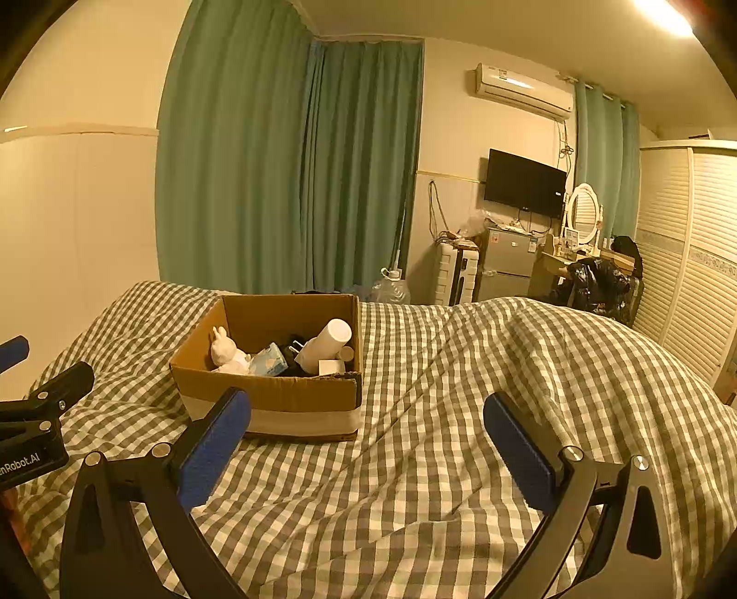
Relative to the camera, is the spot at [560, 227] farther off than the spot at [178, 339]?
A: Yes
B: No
A
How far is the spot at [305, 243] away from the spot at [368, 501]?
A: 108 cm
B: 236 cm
B
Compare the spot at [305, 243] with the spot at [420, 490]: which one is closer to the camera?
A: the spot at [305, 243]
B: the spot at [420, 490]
B
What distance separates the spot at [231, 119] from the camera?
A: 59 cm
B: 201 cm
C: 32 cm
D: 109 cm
D
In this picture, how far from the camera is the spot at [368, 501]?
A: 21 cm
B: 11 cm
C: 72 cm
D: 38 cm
A
